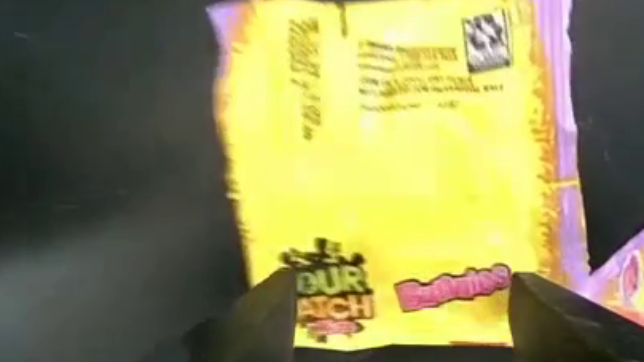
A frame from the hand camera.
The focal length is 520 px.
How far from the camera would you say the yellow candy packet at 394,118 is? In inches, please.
4.8 inches.
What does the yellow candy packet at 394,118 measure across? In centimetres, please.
8.3 centimetres.
